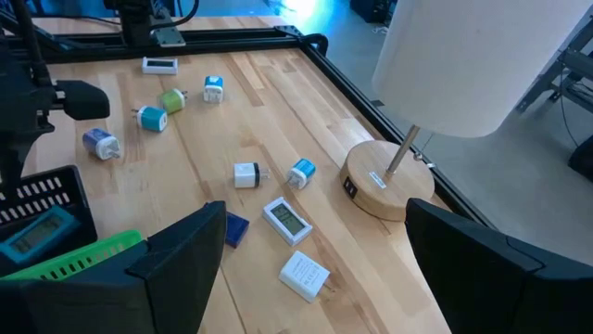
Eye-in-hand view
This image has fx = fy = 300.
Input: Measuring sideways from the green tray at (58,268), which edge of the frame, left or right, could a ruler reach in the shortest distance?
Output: left
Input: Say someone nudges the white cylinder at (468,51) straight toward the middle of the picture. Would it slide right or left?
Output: left
